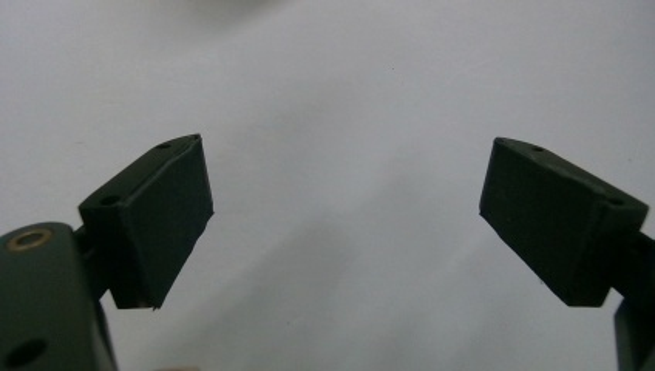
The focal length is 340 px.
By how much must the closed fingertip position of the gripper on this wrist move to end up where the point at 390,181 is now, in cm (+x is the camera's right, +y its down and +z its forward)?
(2.4, 0.3, 5.0)

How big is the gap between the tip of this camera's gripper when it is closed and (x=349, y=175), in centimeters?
5.1

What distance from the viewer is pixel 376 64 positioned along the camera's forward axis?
19.0 centimetres

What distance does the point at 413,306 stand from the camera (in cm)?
13.3

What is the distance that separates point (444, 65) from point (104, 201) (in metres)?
0.18

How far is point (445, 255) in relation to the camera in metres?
0.14

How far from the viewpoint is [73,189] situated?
0.15m

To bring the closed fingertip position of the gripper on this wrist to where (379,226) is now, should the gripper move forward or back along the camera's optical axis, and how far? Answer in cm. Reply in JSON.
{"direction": "forward", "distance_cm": 4.0}

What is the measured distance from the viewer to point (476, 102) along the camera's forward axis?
0.586 feet

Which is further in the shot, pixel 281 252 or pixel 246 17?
pixel 246 17

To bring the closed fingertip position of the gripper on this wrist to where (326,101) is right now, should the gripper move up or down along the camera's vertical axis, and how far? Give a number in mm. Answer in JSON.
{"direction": "up", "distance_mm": 40}

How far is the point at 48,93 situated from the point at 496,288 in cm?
24.0

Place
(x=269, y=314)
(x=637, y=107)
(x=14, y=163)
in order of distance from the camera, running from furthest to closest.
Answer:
(x=637, y=107) > (x=14, y=163) > (x=269, y=314)

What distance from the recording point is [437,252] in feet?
0.47

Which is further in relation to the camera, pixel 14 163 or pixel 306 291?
pixel 14 163

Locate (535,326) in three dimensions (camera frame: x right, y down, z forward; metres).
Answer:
(0.081, 0.055, 0.131)

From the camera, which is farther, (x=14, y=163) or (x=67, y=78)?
(x=67, y=78)

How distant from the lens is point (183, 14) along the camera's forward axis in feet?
0.68

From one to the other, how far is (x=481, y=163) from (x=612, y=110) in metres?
0.08

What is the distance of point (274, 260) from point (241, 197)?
33mm

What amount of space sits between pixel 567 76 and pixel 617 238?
16.3 cm

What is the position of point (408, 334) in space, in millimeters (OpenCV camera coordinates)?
(31, 57, 128)

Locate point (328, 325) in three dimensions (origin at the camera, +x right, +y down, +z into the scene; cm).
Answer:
(0.0, 5.4, 12.9)

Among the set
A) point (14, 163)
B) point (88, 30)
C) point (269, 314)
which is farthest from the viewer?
point (88, 30)

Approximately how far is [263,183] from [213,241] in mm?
34

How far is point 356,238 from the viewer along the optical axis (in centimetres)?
14.5

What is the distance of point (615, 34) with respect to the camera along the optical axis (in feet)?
0.67
